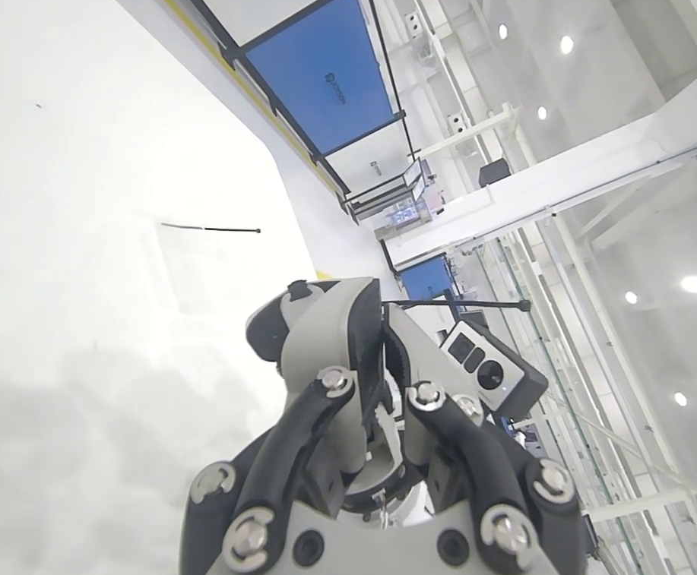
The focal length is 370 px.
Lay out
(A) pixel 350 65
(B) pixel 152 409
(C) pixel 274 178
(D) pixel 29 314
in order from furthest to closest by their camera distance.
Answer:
1. (A) pixel 350 65
2. (C) pixel 274 178
3. (B) pixel 152 409
4. (D) pixel 29 314

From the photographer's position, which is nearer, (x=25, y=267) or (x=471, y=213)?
(x=25, y=267)

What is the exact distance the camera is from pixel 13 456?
0.562ft

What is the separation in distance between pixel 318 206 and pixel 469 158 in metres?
3.218

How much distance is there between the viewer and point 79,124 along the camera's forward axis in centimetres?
29.2

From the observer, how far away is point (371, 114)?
2692mm

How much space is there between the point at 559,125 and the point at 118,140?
500.1cm

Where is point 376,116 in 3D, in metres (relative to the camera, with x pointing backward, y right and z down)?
(-2.734, 0.226, -1.332)

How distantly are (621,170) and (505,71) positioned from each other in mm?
2770

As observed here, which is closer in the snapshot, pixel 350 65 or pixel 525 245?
pixel 350 65

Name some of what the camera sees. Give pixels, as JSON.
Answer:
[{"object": "clear sheet", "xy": [167, 269]}, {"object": "tie", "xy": [463, 302]}]

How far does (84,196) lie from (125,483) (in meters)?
0.204

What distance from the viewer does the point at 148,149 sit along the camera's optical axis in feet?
1.184

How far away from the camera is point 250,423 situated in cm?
33.3

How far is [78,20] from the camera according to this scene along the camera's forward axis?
1.081 feet

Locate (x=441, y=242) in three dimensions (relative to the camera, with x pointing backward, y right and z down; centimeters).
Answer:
(-365.5, 100.1, -47.7)

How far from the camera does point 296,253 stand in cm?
59.4

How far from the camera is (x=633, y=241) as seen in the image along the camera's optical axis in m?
3.642
